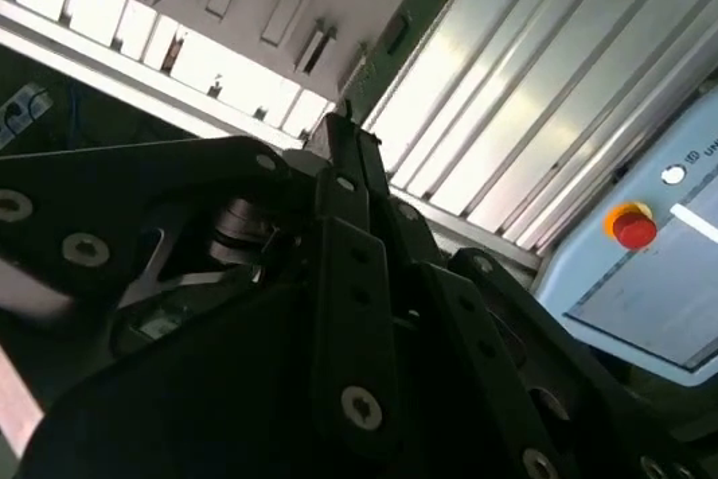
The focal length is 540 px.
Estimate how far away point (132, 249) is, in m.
0.078
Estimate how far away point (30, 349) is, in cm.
7.0
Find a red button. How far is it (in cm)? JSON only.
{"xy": [636, 230], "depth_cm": 41.1}
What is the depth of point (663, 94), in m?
0.408
